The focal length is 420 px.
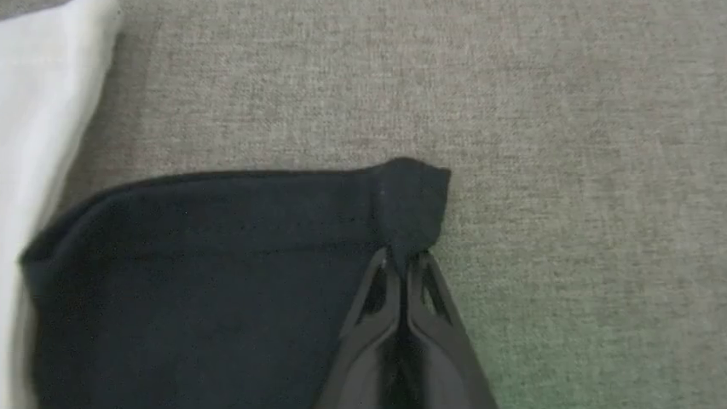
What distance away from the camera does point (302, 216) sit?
11.7cm

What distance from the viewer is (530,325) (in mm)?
112

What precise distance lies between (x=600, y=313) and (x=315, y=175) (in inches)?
3.53

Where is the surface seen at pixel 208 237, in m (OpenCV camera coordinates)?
(-0.042, 0.009, 0.118)

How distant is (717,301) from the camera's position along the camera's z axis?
0.373 ft

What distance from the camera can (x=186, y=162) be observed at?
4.97 inches

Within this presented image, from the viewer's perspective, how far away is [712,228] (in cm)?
11.8

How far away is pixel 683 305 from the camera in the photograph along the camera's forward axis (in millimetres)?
114

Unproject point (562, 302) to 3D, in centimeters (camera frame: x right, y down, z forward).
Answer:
(5.5, 2.7, 11.2)

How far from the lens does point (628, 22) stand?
0.433ft

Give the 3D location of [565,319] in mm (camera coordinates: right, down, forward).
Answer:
(56, 32, 112)

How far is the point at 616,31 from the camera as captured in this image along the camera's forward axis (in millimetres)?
131

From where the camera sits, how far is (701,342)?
0.362ft

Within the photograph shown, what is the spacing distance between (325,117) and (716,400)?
0.134m
